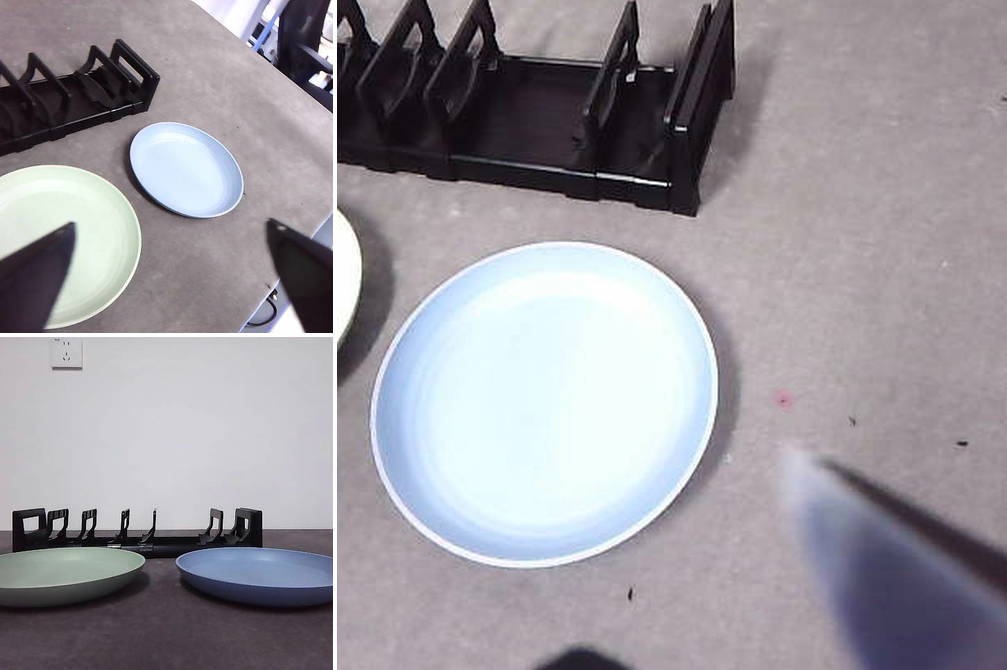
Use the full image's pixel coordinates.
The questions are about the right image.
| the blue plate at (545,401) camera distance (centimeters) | 44.2 |
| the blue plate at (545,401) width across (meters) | 0.203 |
